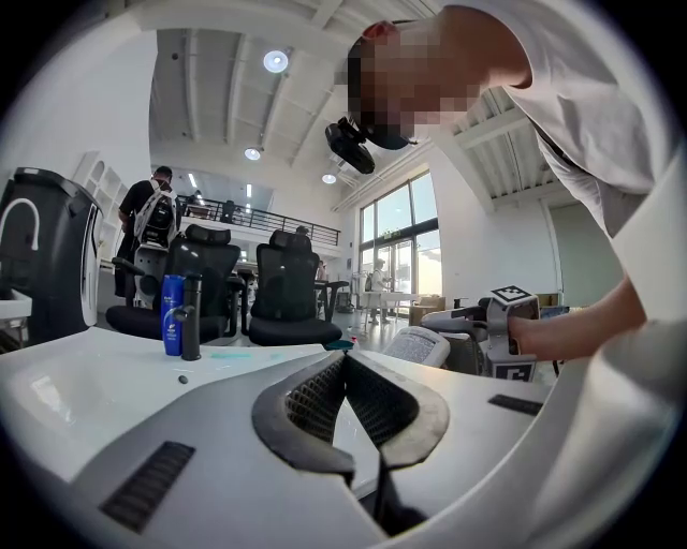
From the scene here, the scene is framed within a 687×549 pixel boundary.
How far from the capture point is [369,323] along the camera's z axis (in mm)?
3896

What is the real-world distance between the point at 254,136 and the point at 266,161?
110.9 centimetres

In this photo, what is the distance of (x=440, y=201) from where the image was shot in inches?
142.07

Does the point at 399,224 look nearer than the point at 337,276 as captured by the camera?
Yes

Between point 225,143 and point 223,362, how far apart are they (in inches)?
315.37

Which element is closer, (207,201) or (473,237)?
(473,237)

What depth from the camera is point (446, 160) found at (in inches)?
134.16

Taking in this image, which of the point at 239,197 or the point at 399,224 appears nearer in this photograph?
the point at 399,224

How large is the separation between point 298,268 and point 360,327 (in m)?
2.40

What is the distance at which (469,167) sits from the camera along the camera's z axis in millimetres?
1655

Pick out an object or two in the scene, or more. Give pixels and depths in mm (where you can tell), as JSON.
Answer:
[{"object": "bottle", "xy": [420, 346], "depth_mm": 221}, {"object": "black faucet", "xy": [190, 314]}]

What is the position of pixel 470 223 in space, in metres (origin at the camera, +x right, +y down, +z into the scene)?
(2.885, -1.129, 2.988)

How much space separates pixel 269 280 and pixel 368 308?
2.65m

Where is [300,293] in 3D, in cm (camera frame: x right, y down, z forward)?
(-32.2, 15.1, 123.9)

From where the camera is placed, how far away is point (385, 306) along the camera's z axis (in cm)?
343.0

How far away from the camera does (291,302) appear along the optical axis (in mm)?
1190

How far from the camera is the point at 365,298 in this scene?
346.2 cm

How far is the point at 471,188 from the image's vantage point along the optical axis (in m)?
2.04
